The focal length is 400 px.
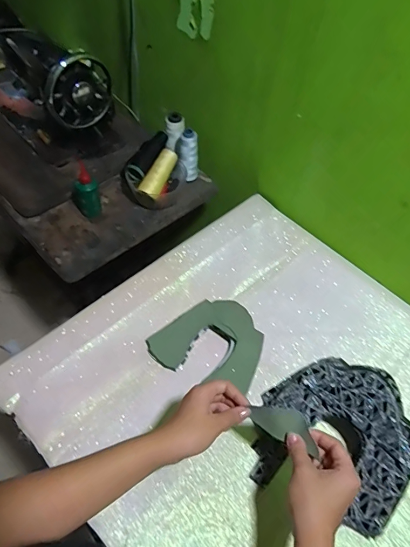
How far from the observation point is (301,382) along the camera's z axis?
0.554 meters

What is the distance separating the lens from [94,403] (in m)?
0.589

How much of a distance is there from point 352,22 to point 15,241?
55.41 inches

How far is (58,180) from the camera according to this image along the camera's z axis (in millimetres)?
827

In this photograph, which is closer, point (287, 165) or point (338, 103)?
point (338, 103)

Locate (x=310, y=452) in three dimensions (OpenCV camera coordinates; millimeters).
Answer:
(121, 206, 457)

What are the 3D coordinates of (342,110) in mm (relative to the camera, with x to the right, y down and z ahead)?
(212, -251, 615)

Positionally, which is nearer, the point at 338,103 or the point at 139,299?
the point at 338,103

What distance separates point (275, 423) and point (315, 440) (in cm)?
4.8

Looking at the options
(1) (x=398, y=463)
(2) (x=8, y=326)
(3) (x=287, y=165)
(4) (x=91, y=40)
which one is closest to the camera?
(1) (x=398, y=463)

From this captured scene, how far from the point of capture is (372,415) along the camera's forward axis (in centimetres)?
51.0

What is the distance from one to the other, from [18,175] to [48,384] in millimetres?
466

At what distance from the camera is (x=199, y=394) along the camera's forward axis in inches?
18.31

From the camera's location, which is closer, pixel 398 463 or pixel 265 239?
pixel 398 463

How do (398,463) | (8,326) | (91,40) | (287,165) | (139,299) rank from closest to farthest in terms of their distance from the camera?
(398,463), (139,299), (287,165), (91,40), (8,326)

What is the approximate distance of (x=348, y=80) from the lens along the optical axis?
0.575 metres

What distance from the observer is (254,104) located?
74.5 centimetres

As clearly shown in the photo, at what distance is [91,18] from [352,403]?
1029 mm

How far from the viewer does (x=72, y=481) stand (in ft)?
1.215

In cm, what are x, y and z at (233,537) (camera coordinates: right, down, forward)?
(3.6, 33.0, 49.8)

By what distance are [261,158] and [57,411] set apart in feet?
1.908

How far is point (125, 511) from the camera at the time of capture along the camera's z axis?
50.6cm

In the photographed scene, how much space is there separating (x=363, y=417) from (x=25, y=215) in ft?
2.265
